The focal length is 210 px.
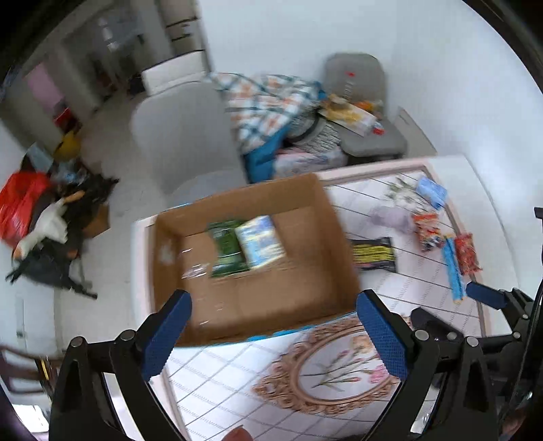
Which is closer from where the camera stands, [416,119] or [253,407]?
[253,407]

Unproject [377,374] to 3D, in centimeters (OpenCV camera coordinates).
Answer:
(20.9, 28.6, 30.3)

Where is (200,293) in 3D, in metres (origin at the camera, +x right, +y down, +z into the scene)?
(-0.146, 0.127, 0.388)

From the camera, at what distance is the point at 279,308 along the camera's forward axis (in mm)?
368

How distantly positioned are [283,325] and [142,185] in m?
1.661

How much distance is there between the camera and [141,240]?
0.457 meters

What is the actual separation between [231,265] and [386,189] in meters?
0.408

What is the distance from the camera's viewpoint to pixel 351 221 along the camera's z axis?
434 millimetres

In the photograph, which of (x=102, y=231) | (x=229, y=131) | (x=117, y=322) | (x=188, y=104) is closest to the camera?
(x=188, y=104)

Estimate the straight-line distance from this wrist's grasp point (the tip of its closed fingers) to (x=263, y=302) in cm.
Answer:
26.4

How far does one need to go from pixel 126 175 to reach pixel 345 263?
1.984 meters

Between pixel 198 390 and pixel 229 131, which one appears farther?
pixel 229 131

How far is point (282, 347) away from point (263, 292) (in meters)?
0.113

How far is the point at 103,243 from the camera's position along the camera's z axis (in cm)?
127.2

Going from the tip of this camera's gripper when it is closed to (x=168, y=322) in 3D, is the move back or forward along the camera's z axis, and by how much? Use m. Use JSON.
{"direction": "back", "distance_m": 0.050}

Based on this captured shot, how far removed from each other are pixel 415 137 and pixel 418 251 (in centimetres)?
78.2

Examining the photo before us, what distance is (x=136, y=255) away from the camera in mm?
442

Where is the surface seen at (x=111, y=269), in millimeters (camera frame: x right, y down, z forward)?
(-1199, 288, 1180)

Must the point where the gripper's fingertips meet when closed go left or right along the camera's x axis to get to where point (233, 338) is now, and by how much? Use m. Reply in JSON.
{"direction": "left", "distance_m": 0.070}

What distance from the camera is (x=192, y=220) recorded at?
0.397 meters

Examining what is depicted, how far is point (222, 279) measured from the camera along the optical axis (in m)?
0.397

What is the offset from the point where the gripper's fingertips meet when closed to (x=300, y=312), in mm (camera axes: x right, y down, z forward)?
(51, 116, 231)

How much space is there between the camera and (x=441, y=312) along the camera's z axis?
331mm

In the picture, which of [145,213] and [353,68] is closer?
[353,68]

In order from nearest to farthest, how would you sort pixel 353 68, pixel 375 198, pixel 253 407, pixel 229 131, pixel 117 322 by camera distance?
pixel 253 407
pixel 375 198
pixel 229 131
pixel 353 68
pixel 117 322

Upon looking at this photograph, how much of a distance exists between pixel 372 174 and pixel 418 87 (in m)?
0.727

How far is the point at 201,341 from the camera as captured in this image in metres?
0.346
